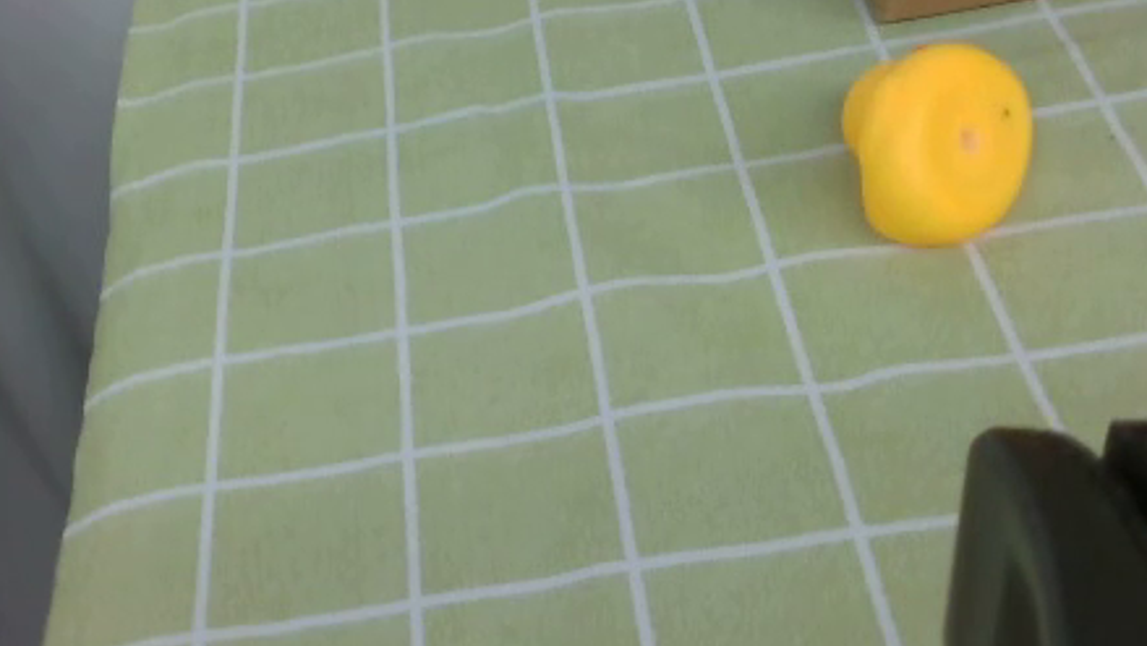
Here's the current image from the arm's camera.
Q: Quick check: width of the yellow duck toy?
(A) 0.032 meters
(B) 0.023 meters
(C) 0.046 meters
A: (C) 0.046 meters
